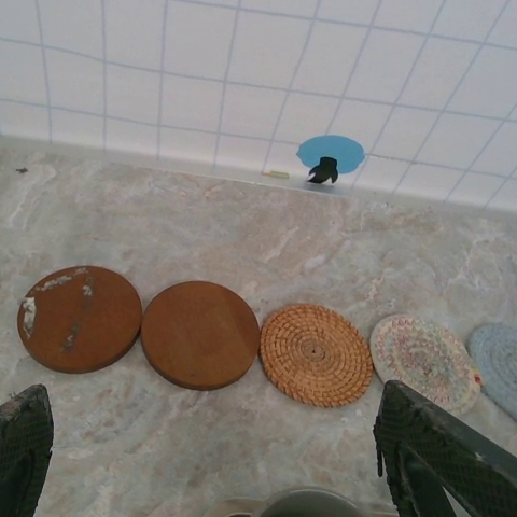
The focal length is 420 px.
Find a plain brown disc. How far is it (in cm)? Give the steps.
Location: (199, 329)
Edge pixels: (141, 335), (259, 335)
Apparent size = 259 - 141 = 118 px
Physical size ≈ 10.7 cm
Distance = focal length * physical size / apparent size = 420 * 10.7 / 118 = 38.1 cm
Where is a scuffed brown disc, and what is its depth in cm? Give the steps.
Location: (79, 317)
Edge pixels: (17, 319), (140, 319)
Apparent size = 140 - 17 = 123 px
Physical size ≈ 10.7 cm
Distance = focal length * physical size / apparent size = 420 * 10.7 / 123 = 36.5 cm
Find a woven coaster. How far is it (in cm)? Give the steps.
Location: (313, 354)
Edge pixels: (261, 355), (369, 355)
Apparent size = 369 - 261 = 108 px
Physical size ≈ 10.5 cm
Distance = focal length * physical size / apparent size = 420 * 10.5 / 108 = 40.8 cm
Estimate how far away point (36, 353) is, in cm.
35.2
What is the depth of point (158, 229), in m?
0.479
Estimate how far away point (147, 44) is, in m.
0.482
